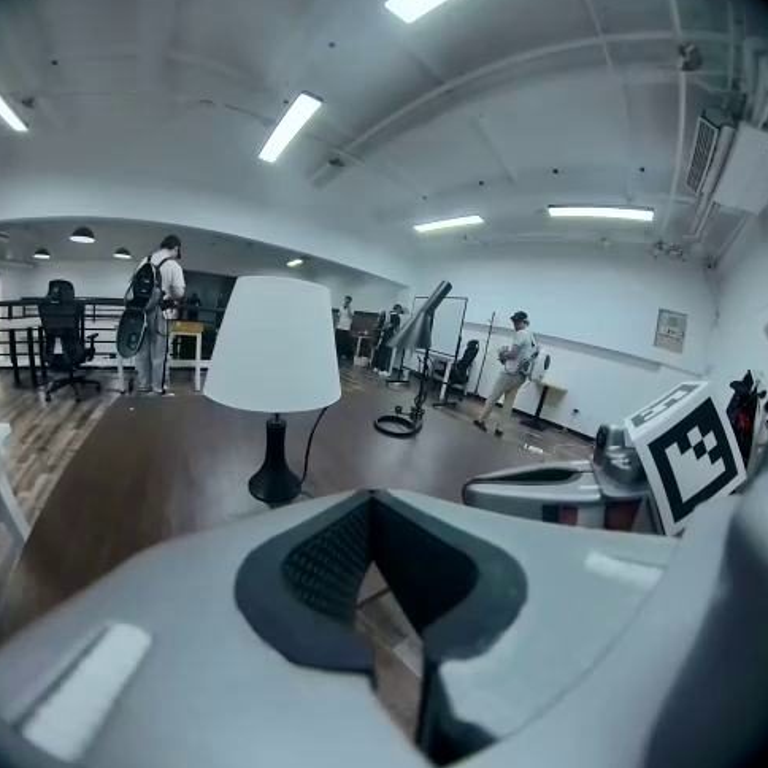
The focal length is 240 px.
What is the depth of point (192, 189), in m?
2.425
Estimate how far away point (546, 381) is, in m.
3.267
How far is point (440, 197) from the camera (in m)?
3.193
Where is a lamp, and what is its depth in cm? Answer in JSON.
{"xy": [273, 346], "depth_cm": 29.2}
